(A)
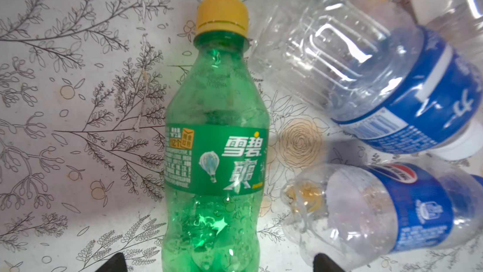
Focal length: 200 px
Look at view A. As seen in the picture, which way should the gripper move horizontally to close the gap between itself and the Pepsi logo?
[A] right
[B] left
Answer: A
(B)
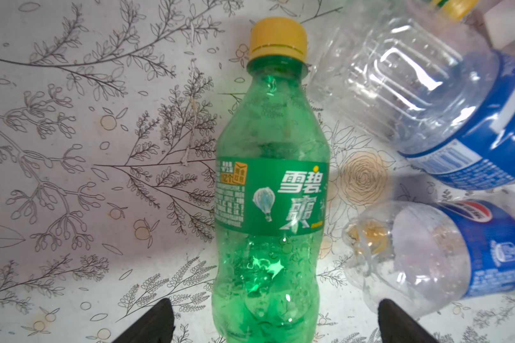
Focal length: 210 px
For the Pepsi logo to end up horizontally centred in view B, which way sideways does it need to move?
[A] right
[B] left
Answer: B
